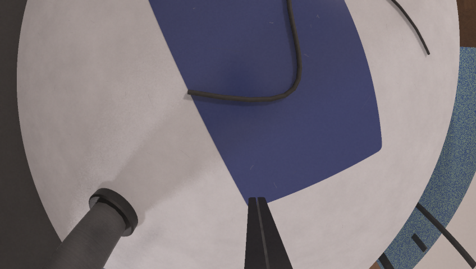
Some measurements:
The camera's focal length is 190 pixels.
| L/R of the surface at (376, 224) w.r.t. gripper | Right. |
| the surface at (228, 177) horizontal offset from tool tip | 2 cm to the left. |
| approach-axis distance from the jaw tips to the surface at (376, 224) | 11 cm. |
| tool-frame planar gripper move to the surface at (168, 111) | 9 cm to the left, 3 cm up. |
